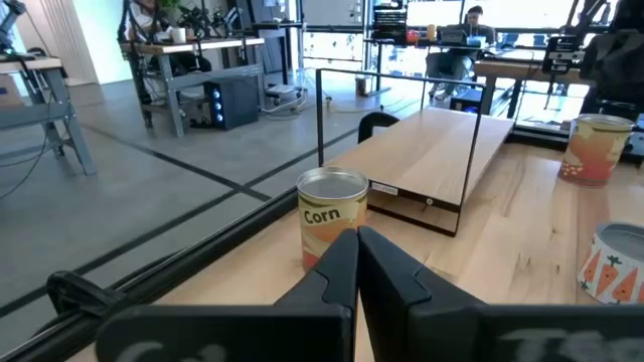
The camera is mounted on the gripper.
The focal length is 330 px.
Prompt: Is point <344, 256> or point <252, 83> the nearer one? Answer in a sentence.
Response: Of point <252, 83> and point <344, 256>, the one nearer the lens is point <344, 256>.

Prompt: how far away is point <75, 178> from the camera in this shot
Answer in a sentence.
Response: The image puts point <75, 178> at a depth of 2.29 m.

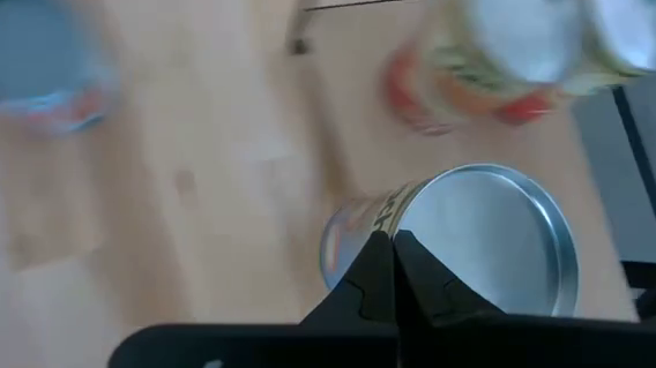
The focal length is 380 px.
Prompt: Is point <171, 47> or point <65, 12> the nearer one? Answer in a sentence.
Response: Of point <65, 12> and point <171, 47>, the one nearer the lens is point <65, 12>.

Prompt: how far away is point <624, 228> from the camera in this shot
Answer in a sentence.
Response: The image puts point <624, 228> at a depth of 1.32 m.

